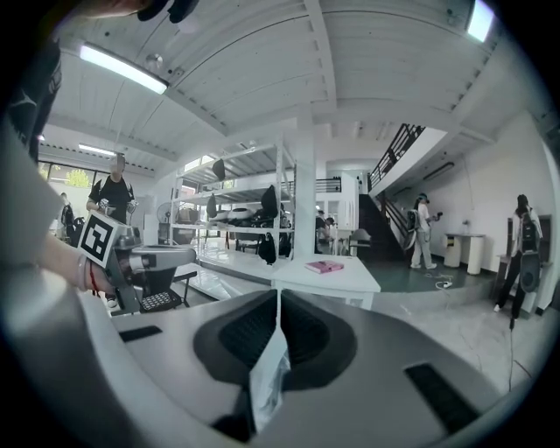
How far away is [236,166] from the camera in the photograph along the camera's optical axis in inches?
65.44

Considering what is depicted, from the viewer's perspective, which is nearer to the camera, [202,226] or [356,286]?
[356,286]

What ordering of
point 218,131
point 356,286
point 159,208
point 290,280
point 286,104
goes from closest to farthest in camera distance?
point 356,286
point 290,280
point 286,104
point 218,131
point 159,208

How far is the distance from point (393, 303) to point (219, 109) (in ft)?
12.641

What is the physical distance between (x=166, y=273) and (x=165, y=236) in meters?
5.090

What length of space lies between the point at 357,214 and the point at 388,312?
2.343m

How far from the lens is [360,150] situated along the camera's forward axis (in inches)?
220.16

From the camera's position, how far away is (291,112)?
1634 mm

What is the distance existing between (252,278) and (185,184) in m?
5.400

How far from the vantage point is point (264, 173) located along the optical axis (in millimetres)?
1908

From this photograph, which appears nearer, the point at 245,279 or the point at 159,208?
the point at 245,279

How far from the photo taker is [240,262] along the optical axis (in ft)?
4.820

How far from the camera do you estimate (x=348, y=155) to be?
230.16 inches

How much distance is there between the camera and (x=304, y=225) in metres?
1.527

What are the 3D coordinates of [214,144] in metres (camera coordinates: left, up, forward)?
(1.412, 1.686, 2.334)

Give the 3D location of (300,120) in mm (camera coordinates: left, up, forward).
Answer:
(-257, 1478, 1559)

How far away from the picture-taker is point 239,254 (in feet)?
6.138

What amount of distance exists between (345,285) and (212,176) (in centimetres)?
225.1

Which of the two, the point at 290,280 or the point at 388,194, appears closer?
the point at 290,280

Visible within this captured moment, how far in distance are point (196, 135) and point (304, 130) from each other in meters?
2.239

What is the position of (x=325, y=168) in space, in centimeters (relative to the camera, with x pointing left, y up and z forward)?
(-225.4, 299.5, 644.9)

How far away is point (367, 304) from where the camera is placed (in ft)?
1.853

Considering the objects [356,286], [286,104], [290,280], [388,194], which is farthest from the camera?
[388,194]
